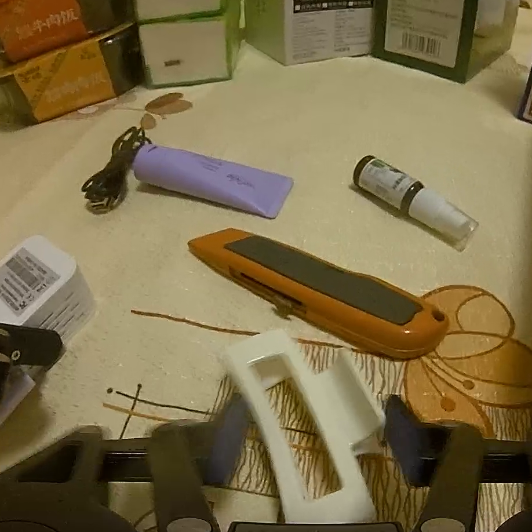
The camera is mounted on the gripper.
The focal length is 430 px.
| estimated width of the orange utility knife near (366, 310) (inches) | 1.3 |
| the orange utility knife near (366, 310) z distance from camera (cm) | 20.0 |
